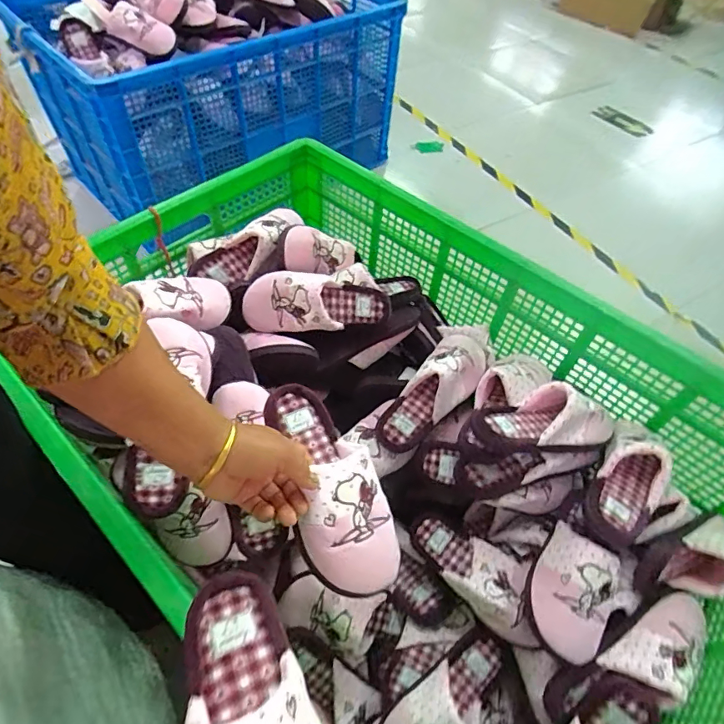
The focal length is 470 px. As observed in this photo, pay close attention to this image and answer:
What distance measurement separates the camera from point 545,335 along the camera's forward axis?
31.13 inches

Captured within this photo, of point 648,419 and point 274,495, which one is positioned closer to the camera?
point 274,495

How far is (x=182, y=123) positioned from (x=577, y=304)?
1036mm

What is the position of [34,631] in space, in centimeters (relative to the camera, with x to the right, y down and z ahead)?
(-34.2, 28.2, 48.5)

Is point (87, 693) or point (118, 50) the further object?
point (118, 50)

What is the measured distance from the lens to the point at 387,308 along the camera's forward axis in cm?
79.3

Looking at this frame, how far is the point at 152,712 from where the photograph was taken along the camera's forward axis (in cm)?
56.6

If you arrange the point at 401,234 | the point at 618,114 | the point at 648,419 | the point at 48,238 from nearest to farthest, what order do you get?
1. the point at 48,238
2. the point at 648,419
3. the point at 401,234
4. the point at 618,114

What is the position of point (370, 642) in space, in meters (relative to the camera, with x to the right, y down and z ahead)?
(0.014, 0.447, 0.741)

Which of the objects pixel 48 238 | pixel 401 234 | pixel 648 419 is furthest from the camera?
pixel 401 234

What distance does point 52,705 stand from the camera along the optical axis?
45.5 cm

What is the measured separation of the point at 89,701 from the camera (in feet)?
1.63

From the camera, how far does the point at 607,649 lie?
0.59 m

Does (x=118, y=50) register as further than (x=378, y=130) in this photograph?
No

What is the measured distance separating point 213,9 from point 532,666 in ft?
5.12

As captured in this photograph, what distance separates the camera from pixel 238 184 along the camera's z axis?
86.6 cm

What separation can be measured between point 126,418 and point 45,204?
0.17 meters

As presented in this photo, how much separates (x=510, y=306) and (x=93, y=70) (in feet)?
3.55

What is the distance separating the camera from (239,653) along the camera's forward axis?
35.4 cm

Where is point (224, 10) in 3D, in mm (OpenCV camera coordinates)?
(-368, -944, 1249)

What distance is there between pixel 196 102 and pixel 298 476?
1.11 metres

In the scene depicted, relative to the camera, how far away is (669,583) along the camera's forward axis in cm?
64.8

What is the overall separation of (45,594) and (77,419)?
0.21 metres
